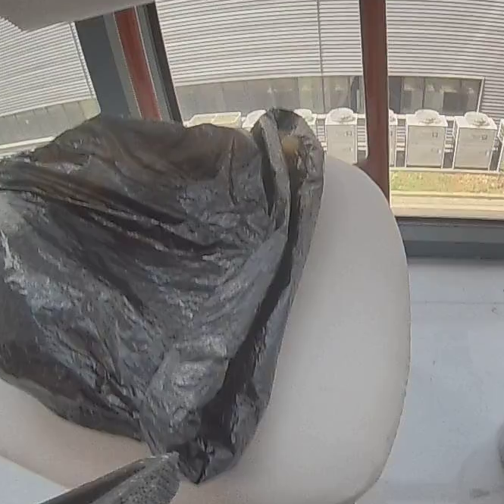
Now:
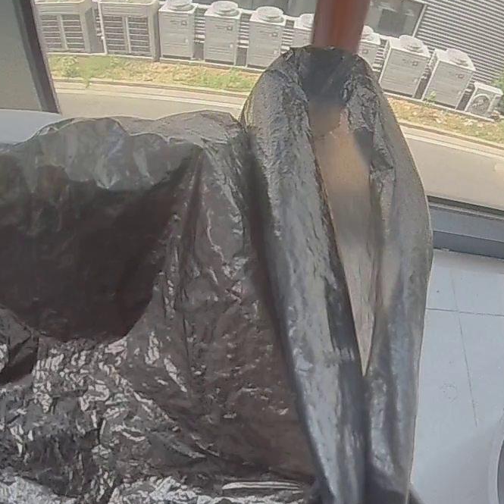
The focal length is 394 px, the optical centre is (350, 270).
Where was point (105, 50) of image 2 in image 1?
hidden
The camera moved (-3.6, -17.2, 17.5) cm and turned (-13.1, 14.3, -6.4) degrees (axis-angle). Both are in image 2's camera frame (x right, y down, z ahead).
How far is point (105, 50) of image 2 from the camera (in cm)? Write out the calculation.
Match in image 1: hidden, so can't triangulate
Estimated depth ≈ 49.9 cm
